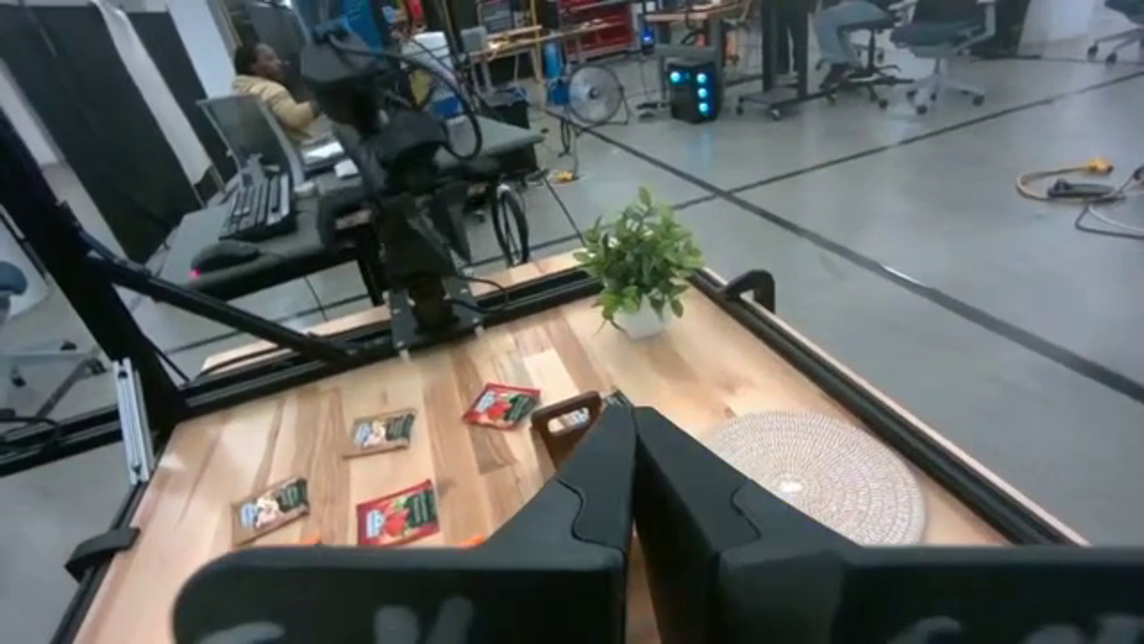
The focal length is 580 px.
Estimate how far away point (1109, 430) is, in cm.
152.0
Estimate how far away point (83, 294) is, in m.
0.651
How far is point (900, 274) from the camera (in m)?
2.371
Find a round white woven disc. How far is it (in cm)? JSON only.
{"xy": [819, 464], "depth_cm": 50.4}
